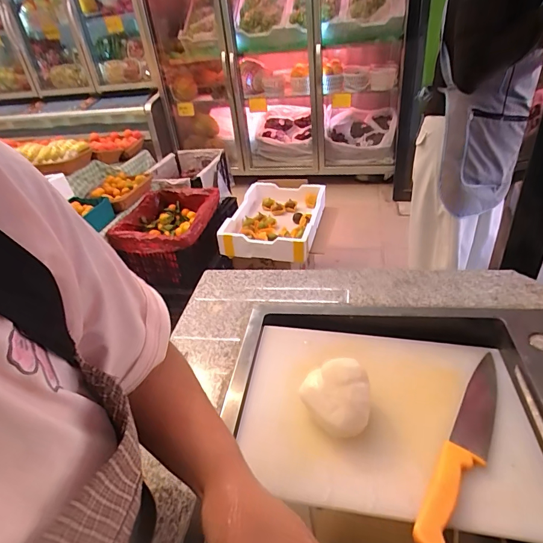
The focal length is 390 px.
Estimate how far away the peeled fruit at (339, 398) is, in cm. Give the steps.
Opposite edges: (337, 357), (337, 438)
Physical span ≈ 10.3 cm
Span in the image = 438 - 357 = 81 px
Distance from the camera = focal length · physical span / span in the image = 390 · 10.3 / 81 = 49.6 cm
